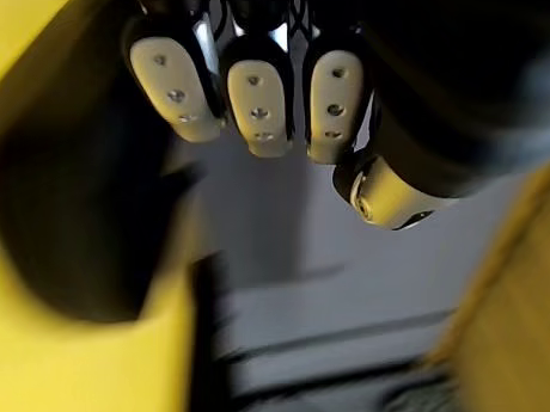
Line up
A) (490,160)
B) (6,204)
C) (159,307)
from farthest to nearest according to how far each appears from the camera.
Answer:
(159,307)
(6,204)
(490,160)

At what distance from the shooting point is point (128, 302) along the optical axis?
17.7cm

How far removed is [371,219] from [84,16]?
168 millimetres

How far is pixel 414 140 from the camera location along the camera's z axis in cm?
7.0

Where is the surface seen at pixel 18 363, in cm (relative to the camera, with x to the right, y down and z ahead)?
(-10.0, 6.2, 15.4)

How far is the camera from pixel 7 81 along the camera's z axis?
152 millimetres

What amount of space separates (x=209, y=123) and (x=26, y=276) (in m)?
0.10

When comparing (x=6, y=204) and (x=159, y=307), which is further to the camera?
(x=159, y=307)

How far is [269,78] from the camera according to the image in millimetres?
84

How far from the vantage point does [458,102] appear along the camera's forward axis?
58 mm

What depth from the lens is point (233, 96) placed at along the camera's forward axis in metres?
0.09

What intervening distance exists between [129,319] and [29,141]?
8.9 centimetres

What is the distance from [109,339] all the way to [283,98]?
0.686 ft

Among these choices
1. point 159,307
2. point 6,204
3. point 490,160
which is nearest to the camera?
point 490,160

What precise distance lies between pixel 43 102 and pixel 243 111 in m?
0.09

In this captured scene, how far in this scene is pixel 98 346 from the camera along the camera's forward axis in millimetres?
221

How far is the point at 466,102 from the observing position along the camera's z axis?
0.06 metres

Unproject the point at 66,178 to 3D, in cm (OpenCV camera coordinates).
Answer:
(-7.5, -1.0, 14.1)

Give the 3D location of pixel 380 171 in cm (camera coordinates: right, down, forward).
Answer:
(2.7, -0.9, 8.7)

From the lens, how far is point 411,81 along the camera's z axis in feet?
0.21

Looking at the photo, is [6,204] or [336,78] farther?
[6,204]

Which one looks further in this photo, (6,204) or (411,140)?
(6,204)

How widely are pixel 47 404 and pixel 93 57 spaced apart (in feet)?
0.50
